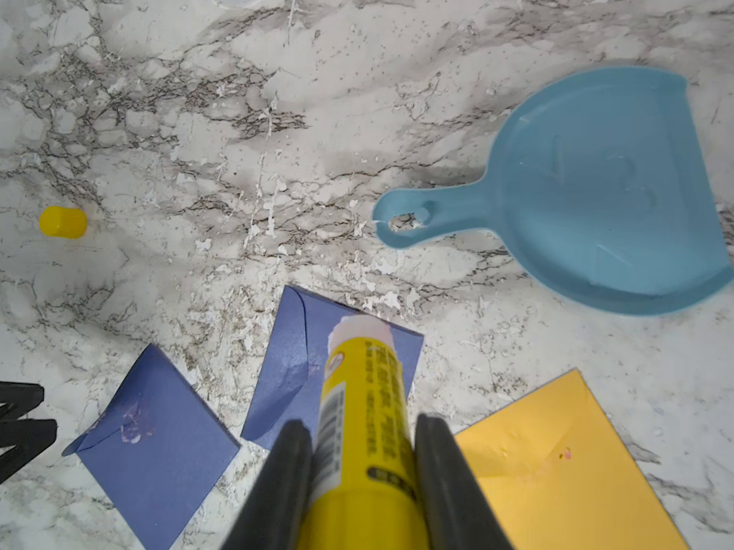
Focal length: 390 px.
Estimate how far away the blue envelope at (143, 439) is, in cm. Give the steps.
Physical span: about 11.1 cm
Endpoints: (110, 401), (200, 505)
Apparent span = sqrt((200 - 110)^2 + (505 - 401)^2) = 138 px
Depth = focal length * physical span / apparent span = 390 * 11.1 / 138 = 31.4 cm
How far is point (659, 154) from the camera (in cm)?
25.1
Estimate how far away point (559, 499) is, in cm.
24.0
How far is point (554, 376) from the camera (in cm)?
25.1
